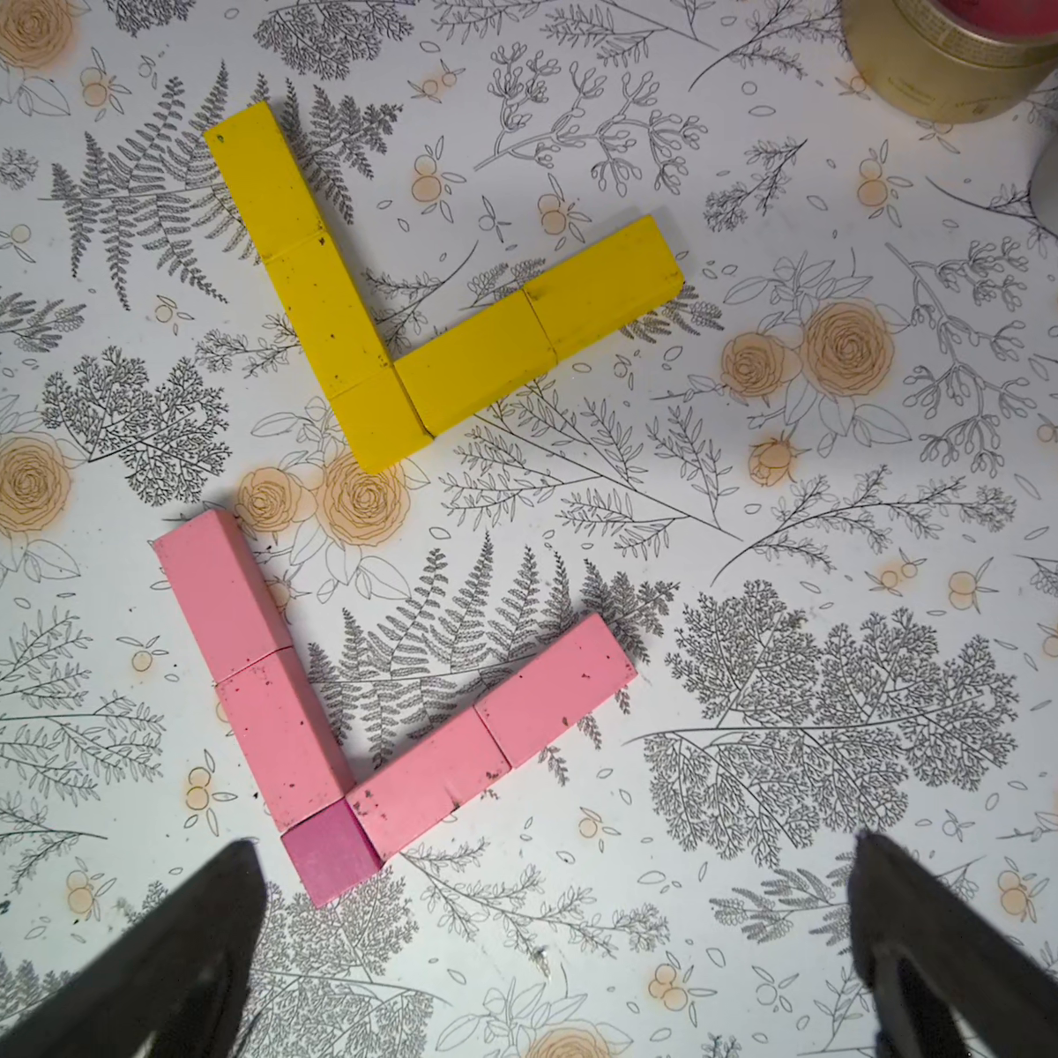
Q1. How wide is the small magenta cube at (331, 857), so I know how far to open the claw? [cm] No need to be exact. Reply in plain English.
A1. The small magenta cube at (331, 857) measures 3 cm across.

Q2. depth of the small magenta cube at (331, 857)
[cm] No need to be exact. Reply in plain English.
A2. The small magenta cube at (331, 857) has a depth from the camera of 23 cm.

